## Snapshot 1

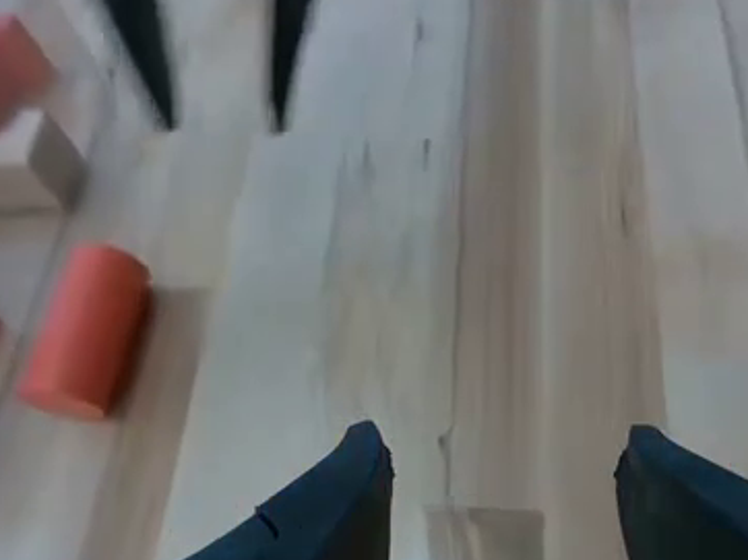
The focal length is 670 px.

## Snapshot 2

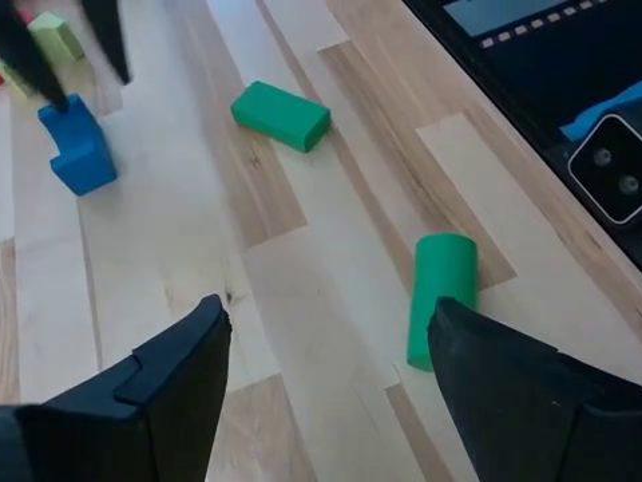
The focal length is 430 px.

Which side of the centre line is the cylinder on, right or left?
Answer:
right
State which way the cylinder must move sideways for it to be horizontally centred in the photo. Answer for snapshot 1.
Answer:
right
